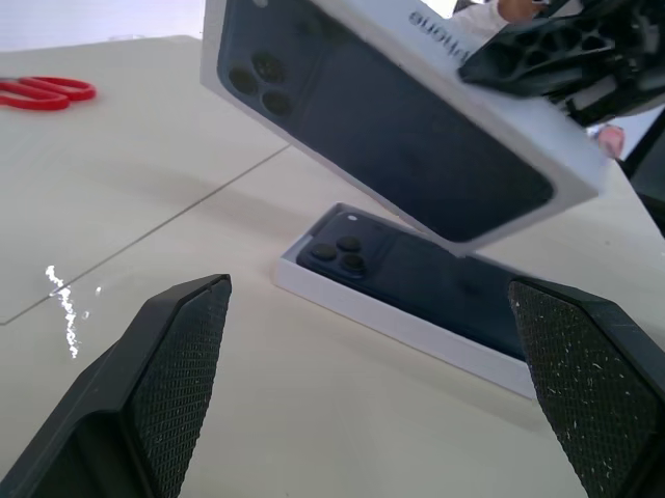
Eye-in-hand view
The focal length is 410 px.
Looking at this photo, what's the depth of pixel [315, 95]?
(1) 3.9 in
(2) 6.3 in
2
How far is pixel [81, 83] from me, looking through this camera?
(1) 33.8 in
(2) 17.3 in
2
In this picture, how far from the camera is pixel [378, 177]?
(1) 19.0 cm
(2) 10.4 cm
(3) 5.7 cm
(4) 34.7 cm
1
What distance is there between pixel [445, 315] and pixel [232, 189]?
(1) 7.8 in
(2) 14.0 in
1
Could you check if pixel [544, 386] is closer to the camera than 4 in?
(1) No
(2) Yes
2
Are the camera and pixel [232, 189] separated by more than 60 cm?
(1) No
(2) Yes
1
